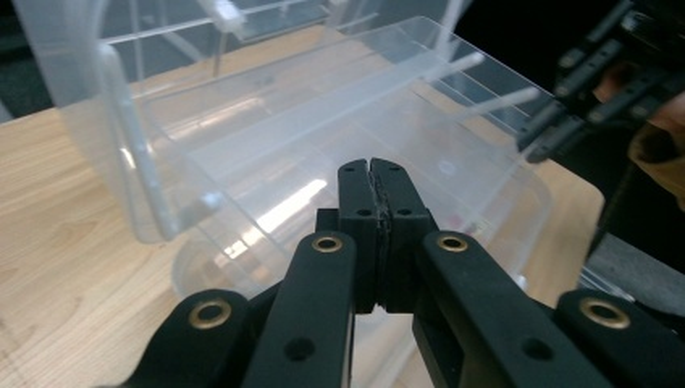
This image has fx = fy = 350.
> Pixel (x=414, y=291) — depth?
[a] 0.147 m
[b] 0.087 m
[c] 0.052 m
b
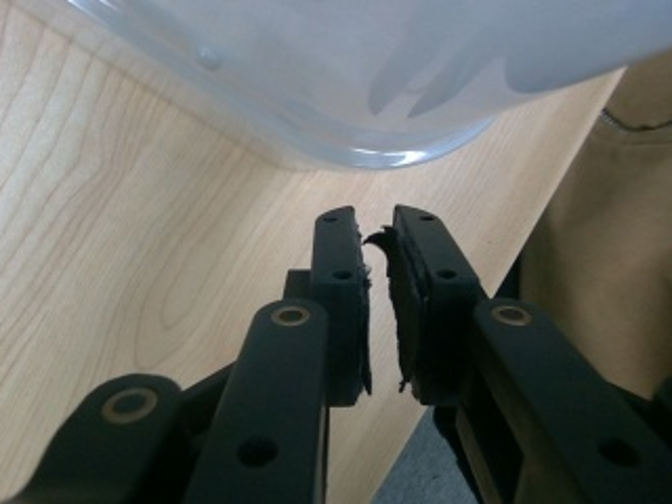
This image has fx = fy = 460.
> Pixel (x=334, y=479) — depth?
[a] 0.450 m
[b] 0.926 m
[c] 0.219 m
c
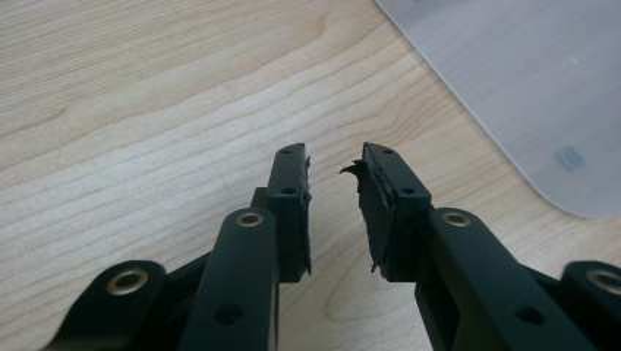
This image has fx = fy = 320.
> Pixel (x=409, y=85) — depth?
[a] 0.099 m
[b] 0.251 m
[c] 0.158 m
c
